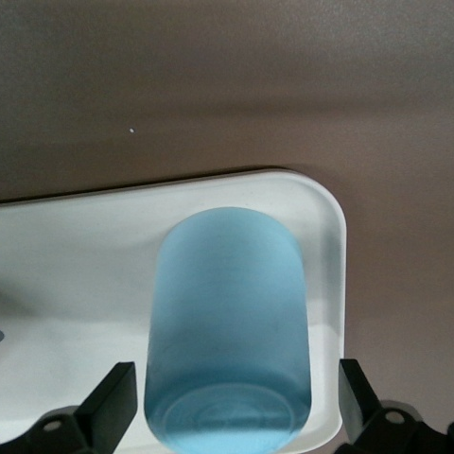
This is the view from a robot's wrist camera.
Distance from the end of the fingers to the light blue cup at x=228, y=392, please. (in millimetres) That's about 55 mm.
